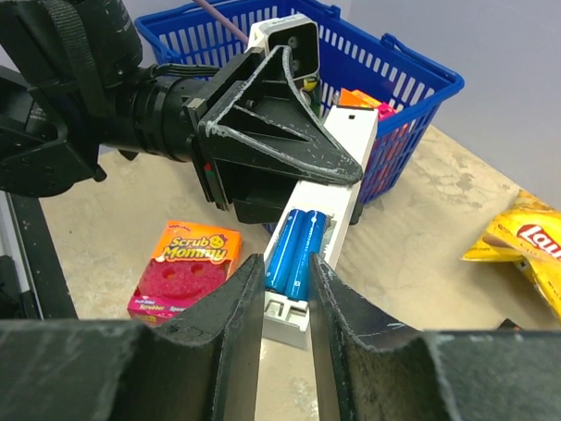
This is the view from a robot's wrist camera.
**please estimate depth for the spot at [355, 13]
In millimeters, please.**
803

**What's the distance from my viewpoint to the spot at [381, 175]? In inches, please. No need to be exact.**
21

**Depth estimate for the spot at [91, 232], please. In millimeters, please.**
542

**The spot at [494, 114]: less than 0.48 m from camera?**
nope

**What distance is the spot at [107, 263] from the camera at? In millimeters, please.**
508

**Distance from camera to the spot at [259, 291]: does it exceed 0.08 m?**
yep

